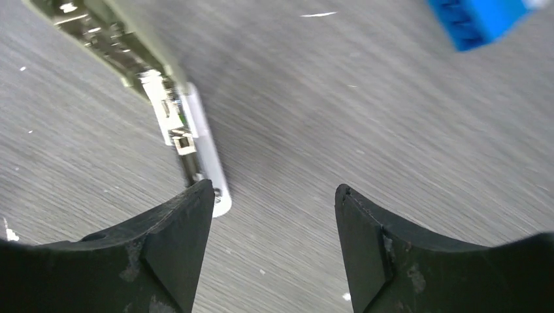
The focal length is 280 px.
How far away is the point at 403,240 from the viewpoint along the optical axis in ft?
0.238

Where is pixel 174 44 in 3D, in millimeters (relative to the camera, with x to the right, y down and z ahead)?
(-77, -85, 209)

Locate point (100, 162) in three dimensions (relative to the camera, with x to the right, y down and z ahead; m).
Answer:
(-0.137, 0.003, 0.215)

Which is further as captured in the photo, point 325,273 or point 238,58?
point 325,273

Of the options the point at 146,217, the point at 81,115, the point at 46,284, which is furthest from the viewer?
the point at 81,115

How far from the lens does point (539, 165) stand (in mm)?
253

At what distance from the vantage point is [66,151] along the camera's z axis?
0.693 ft

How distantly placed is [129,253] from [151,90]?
0.128m

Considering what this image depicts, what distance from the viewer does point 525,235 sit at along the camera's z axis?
0.261 m

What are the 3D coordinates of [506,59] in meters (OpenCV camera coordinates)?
(0.193, -0.083, 0.237)

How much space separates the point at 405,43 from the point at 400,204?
13.4 cm

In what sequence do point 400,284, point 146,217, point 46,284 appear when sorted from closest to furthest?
point 46,284 → point 400,284 → point 146,217

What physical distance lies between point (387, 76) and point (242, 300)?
0.736 feet

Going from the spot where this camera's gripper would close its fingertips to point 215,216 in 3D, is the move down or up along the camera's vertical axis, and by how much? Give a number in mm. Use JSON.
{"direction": "down", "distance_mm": 29}

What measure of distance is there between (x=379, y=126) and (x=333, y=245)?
0.354ft

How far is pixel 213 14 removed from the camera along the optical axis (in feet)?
0.685

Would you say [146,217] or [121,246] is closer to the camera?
[121,246]

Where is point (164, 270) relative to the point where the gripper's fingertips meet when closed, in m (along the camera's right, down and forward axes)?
(-0.032, 0.018, -0.062)

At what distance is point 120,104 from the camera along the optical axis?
21.1 centimetres

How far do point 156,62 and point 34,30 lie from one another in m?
0.119

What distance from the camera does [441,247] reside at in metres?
0.064

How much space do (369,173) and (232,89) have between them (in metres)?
0.131

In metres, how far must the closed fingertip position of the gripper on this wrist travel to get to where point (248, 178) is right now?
0.081

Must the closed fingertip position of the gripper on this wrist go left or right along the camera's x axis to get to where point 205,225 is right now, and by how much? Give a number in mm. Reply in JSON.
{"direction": "left", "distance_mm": 32}

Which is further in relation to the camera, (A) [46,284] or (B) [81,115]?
(B) [81,115]

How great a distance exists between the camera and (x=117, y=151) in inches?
8.46

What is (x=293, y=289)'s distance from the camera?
0.245 meters
